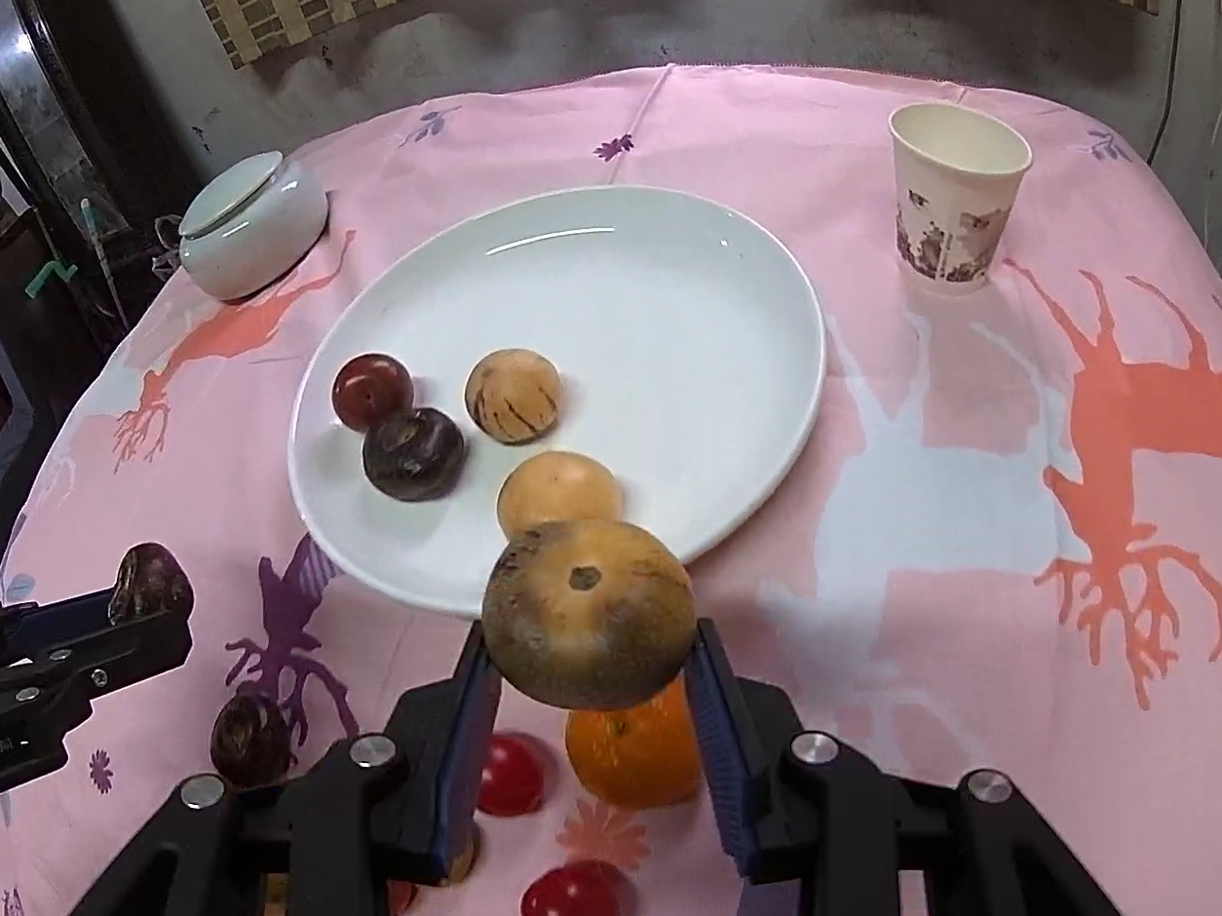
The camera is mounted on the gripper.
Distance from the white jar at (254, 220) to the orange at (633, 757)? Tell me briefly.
About 0.454 meters.
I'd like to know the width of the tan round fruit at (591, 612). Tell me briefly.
Somewhere near 0.040 meters.
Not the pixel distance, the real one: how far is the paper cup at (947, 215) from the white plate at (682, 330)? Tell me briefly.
Roughly 0.143 meters in a straight line.
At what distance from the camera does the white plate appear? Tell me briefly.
Close to 0.284 meters.
